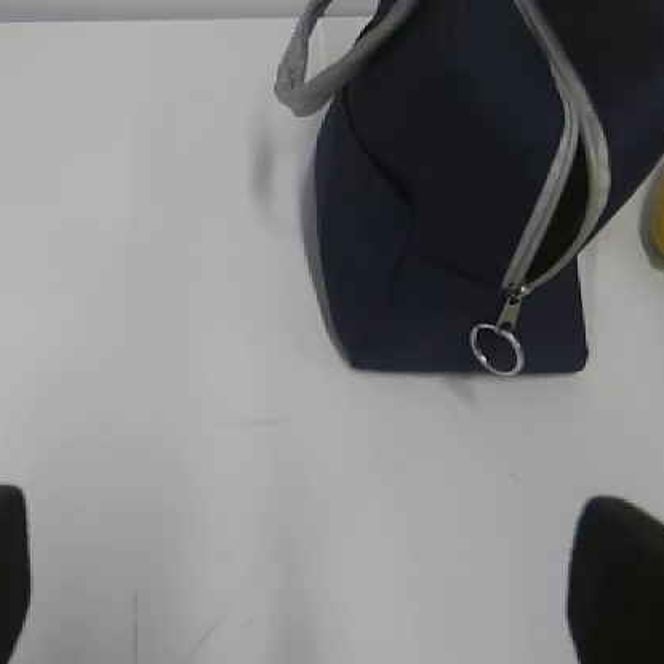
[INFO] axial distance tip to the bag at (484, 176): 20.8 centimetres
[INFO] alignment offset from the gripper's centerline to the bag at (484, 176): right: 7.1 centimetres / up: 2.9 centimetres
